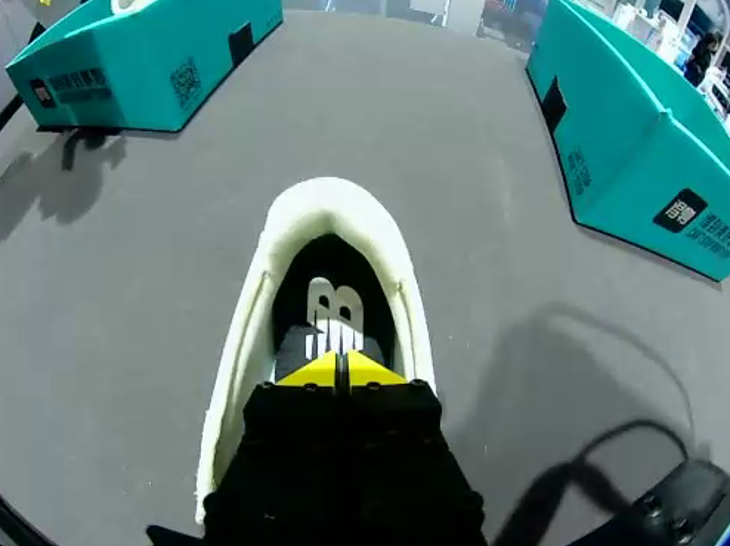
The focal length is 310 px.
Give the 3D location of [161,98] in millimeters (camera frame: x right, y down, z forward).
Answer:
(-190, -161, 215)

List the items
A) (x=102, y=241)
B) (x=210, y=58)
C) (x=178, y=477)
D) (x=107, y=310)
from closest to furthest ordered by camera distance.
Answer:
(x=178, y=477), (x=107, y=310), (x=102, y=241), (x=210, y=58)

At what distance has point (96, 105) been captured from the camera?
8.58 inches

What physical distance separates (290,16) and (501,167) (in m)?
0.422

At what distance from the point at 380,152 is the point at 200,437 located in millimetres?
260

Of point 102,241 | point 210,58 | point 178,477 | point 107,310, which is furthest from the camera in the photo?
point 210,58

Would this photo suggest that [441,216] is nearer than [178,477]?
No

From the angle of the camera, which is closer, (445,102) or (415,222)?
(415,222)

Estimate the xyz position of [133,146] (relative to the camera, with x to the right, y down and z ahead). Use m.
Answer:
(-0.245, -0.129, 0.246)

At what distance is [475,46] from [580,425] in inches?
19.78

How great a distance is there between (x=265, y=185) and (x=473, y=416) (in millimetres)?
229

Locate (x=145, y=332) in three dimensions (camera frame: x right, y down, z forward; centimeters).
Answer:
(-15.2, 4.7, 17.9)

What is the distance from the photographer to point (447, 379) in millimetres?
187

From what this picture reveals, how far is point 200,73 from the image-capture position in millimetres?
245

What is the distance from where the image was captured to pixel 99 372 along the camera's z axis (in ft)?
0.528

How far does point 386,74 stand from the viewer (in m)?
0.311

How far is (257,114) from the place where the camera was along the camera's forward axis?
270 millimetres

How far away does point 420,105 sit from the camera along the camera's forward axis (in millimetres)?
291

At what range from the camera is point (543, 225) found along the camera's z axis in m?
0.241

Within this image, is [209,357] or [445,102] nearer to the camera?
[209,357]

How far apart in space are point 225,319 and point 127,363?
3.36 inches

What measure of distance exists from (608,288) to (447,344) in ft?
0.560

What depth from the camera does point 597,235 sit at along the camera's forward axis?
24.3cm
